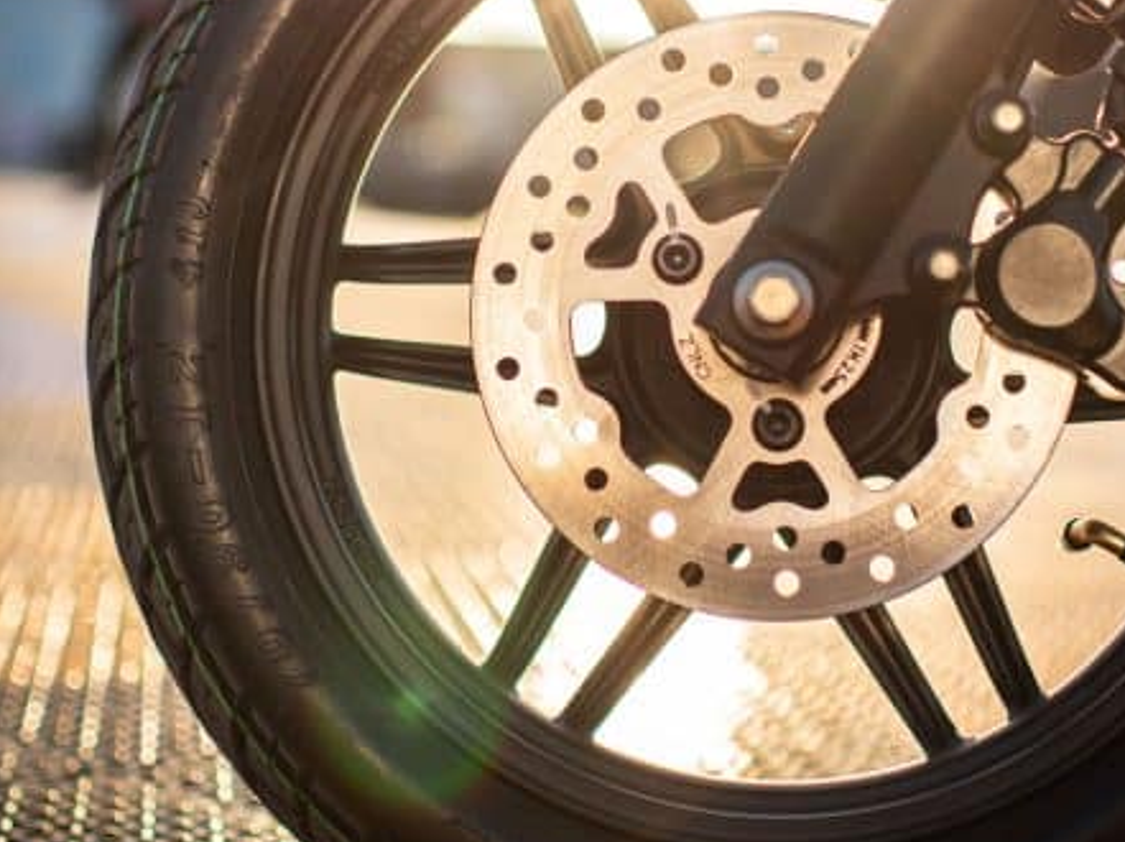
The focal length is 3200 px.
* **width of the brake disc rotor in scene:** 8.1 in.
